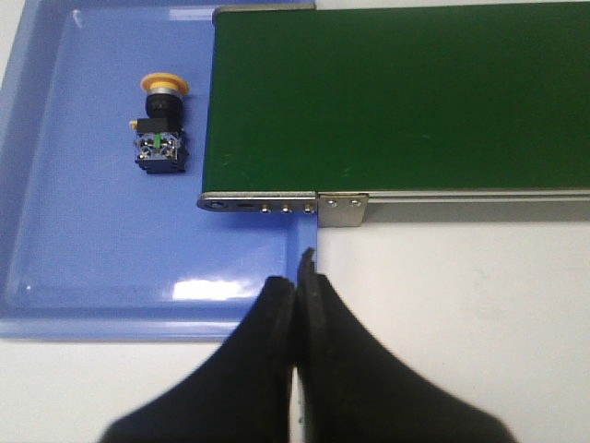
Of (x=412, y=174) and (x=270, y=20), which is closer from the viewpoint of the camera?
(x=412, y=174)

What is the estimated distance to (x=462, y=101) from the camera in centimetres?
30.8

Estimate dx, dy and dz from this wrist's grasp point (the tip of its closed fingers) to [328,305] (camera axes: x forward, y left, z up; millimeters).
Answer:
(-24, -7, 12)

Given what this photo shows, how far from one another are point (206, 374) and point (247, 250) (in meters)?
0.29

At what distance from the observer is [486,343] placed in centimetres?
32.5

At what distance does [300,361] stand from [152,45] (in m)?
0.39

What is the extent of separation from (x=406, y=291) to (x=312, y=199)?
0.353ft

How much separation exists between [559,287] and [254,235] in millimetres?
229

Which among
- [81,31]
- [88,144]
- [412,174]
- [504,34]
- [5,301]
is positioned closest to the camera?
[412,174]

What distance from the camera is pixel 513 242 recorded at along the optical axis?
349mm

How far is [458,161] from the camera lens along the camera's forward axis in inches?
11.65

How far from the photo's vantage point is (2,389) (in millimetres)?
322

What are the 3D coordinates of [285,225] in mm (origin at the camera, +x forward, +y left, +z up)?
(358, 8, -18)

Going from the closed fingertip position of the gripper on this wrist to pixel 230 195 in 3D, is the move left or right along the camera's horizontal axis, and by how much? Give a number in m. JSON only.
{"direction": "left", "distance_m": 0.042}

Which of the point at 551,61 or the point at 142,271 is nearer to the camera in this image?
the point at 551,61

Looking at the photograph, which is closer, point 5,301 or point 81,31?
point 5,301

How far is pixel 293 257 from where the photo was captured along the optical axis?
33.4 centimetres

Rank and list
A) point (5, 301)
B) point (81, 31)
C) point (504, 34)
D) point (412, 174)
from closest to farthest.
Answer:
point (412, 174)
point (504, 34)
point (5, 301)
point (81, 31)

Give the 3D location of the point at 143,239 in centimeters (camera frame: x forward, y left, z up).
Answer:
(35.8, 12.0, -2.9)

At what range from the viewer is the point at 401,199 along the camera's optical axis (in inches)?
11.81

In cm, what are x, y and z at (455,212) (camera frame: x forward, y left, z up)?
(34.1, -12.0, -0.7)

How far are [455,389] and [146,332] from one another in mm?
217

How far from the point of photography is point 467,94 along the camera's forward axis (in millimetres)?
309

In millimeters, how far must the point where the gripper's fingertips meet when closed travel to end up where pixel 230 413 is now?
62

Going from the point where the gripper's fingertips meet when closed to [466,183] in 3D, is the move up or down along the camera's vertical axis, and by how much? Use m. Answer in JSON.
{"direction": "up", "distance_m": 0.046}

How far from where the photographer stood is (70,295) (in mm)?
346

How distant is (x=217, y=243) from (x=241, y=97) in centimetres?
11.4
